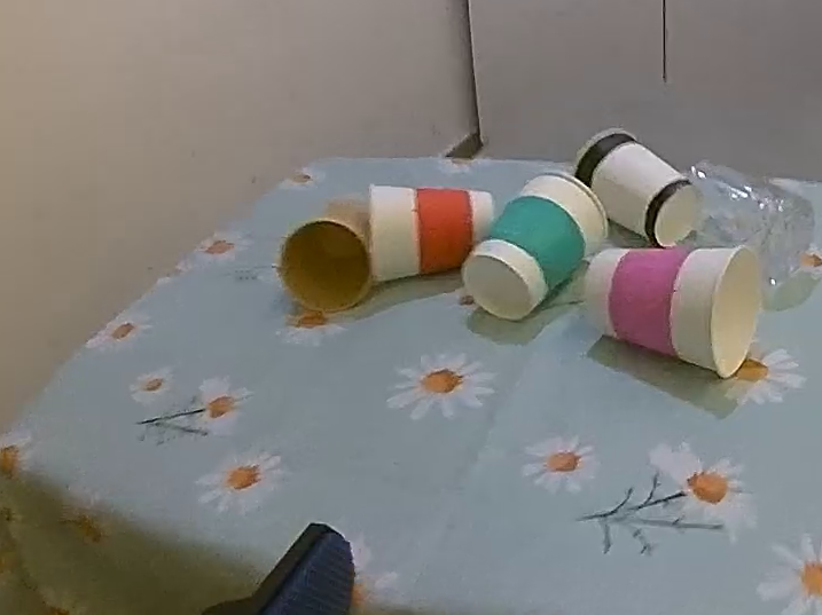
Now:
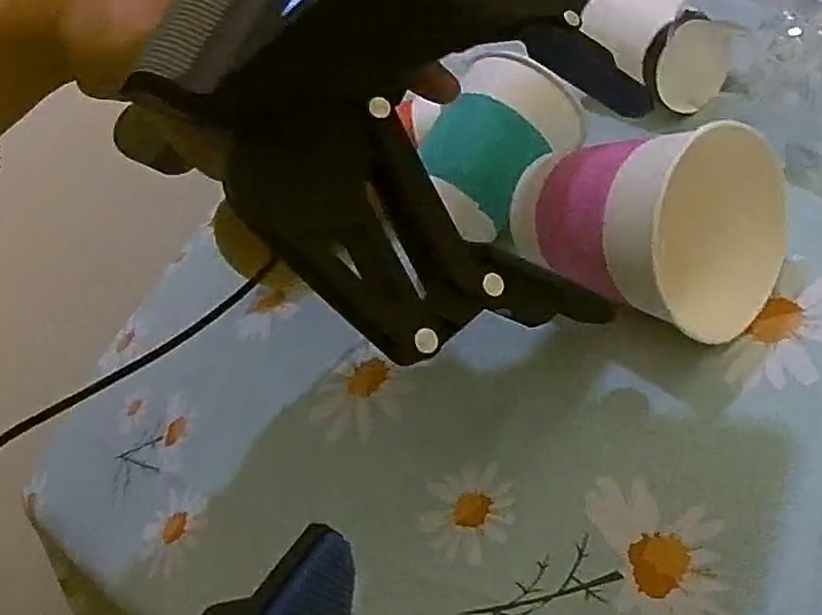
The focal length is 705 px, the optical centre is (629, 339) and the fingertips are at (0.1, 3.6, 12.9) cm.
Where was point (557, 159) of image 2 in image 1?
[624, 251]
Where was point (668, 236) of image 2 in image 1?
[721, 305]
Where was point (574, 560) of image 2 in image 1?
[651, 487]
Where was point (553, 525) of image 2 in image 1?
[630, 469]
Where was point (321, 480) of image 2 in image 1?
[416, 445]
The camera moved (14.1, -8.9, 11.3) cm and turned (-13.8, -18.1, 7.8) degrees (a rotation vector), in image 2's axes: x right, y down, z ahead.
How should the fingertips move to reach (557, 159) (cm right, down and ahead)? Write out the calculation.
Same point in image 1: (624, 251)
Lens distortion: small
Corrected for the turn = (624, 251) rotated by (13.8, 18.1, -7.8) degrees = (835, 45)
Disparity in x = 835 - 557 = 278 px
Pixels from centre = 835 - 629 = 206 px
Depth = (focal length * move right - pixels from centre * move ahead) / disparity = (705 * 14.1 - 206 * 11.3) / 278 = (9940.5 - 2327.8) / 278 = 7612.7 / 278 = 27.4 cm
Right of the camera ≈ -2.9 cm
Down from the camera ≈ -7.2 cm
Offset = (right, down, depth) - fingertips = (-2.9, -7.2, 27.4) - (0.1, 3.6, 12.9) = (-3.0, -10.8, 14.5) cm
Is that point where the fingertips would close? no
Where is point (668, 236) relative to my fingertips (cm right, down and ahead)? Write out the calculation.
Same point in image 1: (721, 305)
Lens distortion: small
Corrected for the turn = (721, 305) rotated by (13.8, 18.1, -7.8) degrees = (957, 85)
Disparity in x = 957 - 668 = 289 px
Pixels from centre = 957 - 629 = 328 px
Depth = (focal length * move right - pixels from centre * move ahead) / disparity = (705 * 14.1 - 328 * 11.3) / 289 = (9940.5 - 3706.4) / 289 = 6234.1 / 289 = 21.6 cm
Right of the camera = (x - centre x) * depth / focal length = (668 - 629) * 21.6 / 705 = 1.2 cm
Down from the camera = (y - centre y) * depth / focal length = (236 - 339) * 21.6 / 705 = -3.2 cm
Offset = (right, down, depth) - fingertips = (1.2, -3.2, 21.6) - (0.1, 3.6, 12.9) = (1.1, -6.8, 8.7) cm
Is that point where the fingertips would close? no
